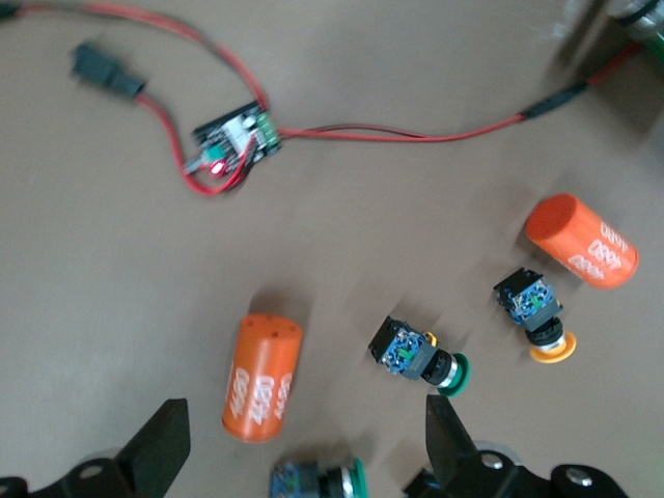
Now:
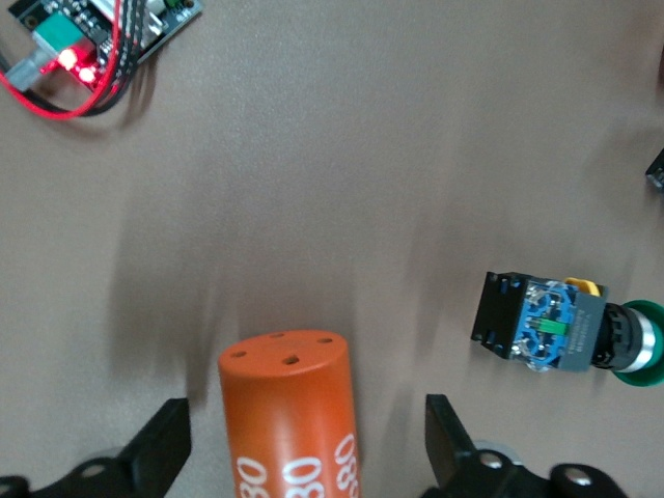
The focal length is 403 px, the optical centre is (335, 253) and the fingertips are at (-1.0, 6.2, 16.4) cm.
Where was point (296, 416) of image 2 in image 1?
[269, 357]
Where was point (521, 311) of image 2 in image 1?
[391, 342]
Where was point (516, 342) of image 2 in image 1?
[384, 356]
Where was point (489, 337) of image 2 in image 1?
[374, 349]
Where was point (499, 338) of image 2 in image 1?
[378, 351]
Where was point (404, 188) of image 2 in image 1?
[356, 261]
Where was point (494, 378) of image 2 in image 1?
[373, 372]
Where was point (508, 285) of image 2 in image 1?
[392, 327]
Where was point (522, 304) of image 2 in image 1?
[393, 339]
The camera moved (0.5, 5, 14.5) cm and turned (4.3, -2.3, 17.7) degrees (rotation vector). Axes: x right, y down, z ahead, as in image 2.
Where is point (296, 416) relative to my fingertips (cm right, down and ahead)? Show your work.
Same point in image 1: (269, 357)
Lens distortion: small
With the camera's turn undone = (269, 357) rotated by (-4.3, 2.3, -17.7) degrees = (324, 402)
Disparity in x = 324 - 296 = 28 px
Pixels from centre = 324 - 335 = -11 px
Depth = (focal length × move right - pixels from centre × move ahead) / disparity = (403 × 0.5 - (-11) × 14.5) / 28 = (201.5 - (-159.5)) / 28 = 361 / 28 = 12.9 cm
Right of the camera = (x - centre x) × depth / focal length = (296 - 335) × 12.9 / 403 = -1.2 cm
Down from the camera = (y - centre y) × depth / focal length = (416 - 253) × 12.9 / 403 = 5.2 cm
From the fingertips = (right, down, depth) - fingertips = (-1.2, 5.2, 12.9) - (-1.0, 6.2, 16.4) = (-0.2, -1.0, -3.5) cm
Between the fingers? maybe
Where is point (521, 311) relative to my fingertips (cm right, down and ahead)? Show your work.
Same point in image 1: (391, 342)
Lens distortion: small
With the camera's turn undone = (391, 342) rotated by (-4.3, 2.3, -17.7) degrees = (438, 350)
Disparity in x = 438 - 521 = -83 px
Pixels from centre = 438 - 335 = 103 px
Depth = (focal length × move right - pixels from centre × move ahead) / disparity = (403 × 0.5 - 103 × 14.5) / (-83) = (201.5 - 1493.5) / (-83) = -1292 / (-83) = 15.6 cm
Right of the camera = (x - centre x) × depth / focal length = (521 - 335) × 15.6 / 403 = 7.2 cm
Down from the camera = (y - centre y) × depth / focal length = (311 - 253) × 15.6 / 403 = 2.2 cm
From the fingertips = (right, down, depth) - fingertips = (7.2, 2.2, 15.6) - (-1.0, 6.2, 16.4) = (8.2, -4.0, -0.8) cm
Between the fingers? no
